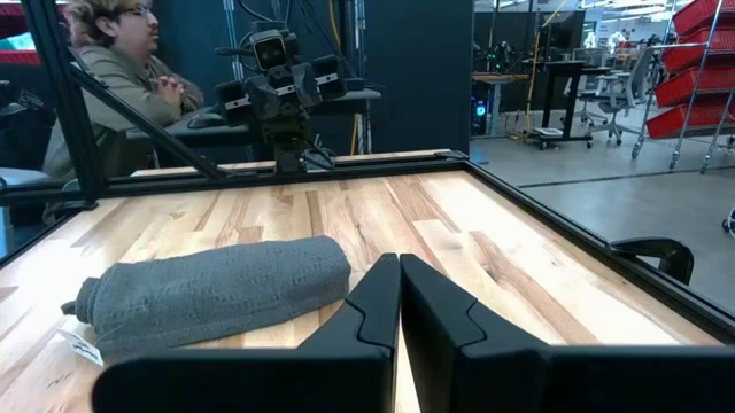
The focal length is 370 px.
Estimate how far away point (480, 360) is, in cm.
5.2
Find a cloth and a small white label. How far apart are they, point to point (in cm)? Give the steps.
Cloth: at (218, 293), depth ≈ 34.2 cm
Small white label: at (80, 345), depth ≈ 32.0 cm
Offset across the image ≈ 12.0 cm
Depth offset = 34.2 − 32.0 = 2.2 cm
Distance = √(offset across the image² + depth offset²) = √(12.0² + 2.2²) = 12.2 cm
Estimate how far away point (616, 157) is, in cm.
411.1
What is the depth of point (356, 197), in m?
0.654
